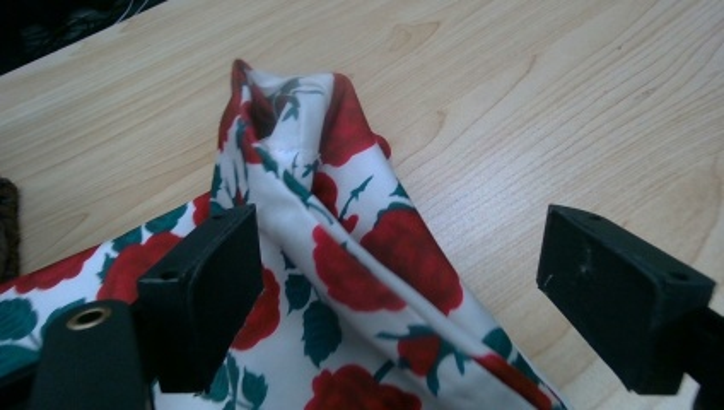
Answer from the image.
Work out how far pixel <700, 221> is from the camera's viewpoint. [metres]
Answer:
0.145
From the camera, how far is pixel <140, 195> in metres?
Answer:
0.195
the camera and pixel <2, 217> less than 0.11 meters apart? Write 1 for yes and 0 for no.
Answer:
0
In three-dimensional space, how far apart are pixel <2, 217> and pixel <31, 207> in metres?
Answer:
0.017
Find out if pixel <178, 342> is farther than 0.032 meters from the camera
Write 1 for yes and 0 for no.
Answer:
1
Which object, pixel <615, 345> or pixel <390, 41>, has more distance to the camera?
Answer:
pixel <390, 41>
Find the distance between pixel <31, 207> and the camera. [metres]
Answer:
0.201
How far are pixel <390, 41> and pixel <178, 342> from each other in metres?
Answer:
0.213
